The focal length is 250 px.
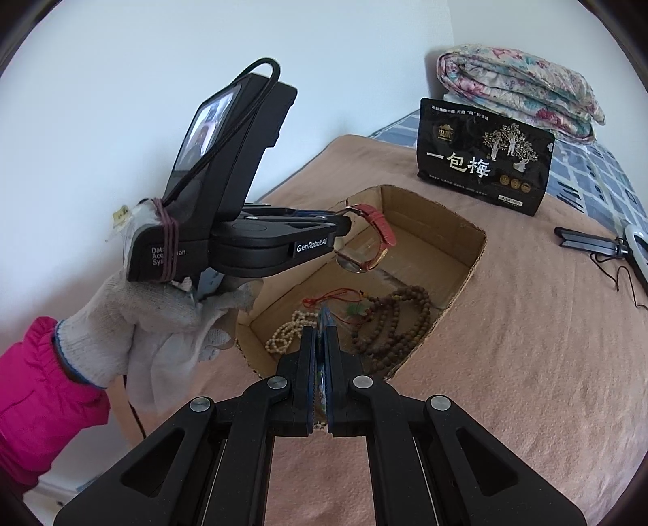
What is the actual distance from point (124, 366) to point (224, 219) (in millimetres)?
112

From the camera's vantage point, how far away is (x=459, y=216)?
245mm

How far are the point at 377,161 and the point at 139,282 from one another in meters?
0.489

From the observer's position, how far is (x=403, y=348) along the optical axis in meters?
0.221

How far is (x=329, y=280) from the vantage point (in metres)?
0.301

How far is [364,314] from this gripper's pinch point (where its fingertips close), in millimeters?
135

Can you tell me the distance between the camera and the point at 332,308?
273 millimetres

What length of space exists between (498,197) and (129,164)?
22.75 inches

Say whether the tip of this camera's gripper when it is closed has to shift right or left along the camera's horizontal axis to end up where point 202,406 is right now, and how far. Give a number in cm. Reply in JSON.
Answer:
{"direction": "left", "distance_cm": 3.7}

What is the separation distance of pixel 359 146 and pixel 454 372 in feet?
1.617

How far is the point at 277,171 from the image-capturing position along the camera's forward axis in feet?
1.564

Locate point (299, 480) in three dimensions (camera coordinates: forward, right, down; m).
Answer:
(0.166, -0.018, 0.193)

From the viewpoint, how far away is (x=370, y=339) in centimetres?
23.7

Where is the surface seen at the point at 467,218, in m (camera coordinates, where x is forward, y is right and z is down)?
(0.327, 0.228, -0.077)

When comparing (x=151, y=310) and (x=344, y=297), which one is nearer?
(x=151, y=310)

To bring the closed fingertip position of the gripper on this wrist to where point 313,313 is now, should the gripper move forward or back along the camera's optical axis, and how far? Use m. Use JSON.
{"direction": "forward", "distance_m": 0.138}

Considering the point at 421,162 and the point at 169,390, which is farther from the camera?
the point at 421,162

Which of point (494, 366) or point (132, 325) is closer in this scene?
point (132, 325)

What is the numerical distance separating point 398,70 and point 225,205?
846mm

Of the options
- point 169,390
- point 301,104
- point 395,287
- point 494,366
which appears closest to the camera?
point 169,390

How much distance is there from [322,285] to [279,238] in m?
0.191

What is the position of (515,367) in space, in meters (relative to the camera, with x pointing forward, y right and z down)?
(0.182, 0.202, 0.101)

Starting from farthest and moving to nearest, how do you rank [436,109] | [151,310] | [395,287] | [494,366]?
[436,109]
[395,287]
[494,366]
[151,310]

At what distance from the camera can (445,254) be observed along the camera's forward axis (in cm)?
28.7

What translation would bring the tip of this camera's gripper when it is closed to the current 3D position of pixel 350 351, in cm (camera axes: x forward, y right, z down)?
(10.6, 3.0, 4.4)

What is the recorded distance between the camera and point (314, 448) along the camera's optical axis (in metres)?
0.186

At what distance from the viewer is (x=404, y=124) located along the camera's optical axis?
652 mm
